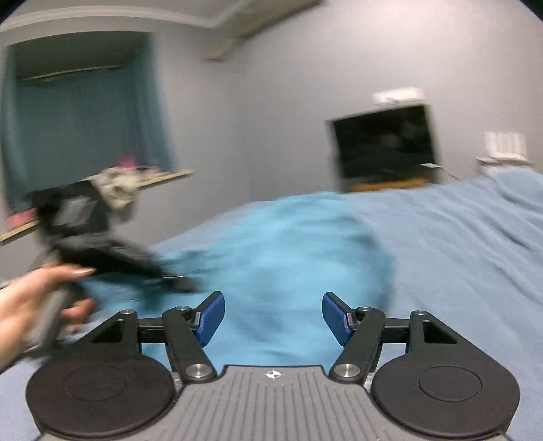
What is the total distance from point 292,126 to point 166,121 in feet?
4.036

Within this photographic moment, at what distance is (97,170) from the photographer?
2.009 m

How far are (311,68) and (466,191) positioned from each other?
5.886 ft

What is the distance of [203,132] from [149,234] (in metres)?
1.178

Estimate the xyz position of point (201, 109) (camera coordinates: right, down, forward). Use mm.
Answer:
(-750, -1329, 2343)

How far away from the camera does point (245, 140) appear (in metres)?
2.620

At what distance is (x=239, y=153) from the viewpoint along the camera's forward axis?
268.7cm

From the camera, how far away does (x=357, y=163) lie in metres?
1.832

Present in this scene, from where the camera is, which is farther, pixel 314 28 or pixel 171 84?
pixel 171 84

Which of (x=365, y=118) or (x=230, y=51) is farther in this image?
(x=230, y=51)

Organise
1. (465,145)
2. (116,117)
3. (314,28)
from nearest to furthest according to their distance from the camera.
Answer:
(465,145) < (314,28) < (116,117)

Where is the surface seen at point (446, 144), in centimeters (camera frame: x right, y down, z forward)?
(133.0, -69.3, 147.0)

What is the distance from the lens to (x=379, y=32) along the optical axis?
4.558 ft

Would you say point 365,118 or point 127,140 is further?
point 127,140

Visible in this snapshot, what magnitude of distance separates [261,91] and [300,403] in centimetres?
270.2

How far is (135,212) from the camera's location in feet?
6.385

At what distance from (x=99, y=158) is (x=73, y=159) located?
29.1 centimetres

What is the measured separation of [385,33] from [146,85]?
2295 mm

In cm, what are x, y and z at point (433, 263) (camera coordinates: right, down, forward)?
(33.8, 6.0, 44.2)

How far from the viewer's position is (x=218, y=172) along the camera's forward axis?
99.08 inches

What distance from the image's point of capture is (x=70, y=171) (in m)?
1.818

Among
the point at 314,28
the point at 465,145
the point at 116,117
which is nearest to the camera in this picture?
the point at 465,145

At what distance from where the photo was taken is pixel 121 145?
2.157 metres
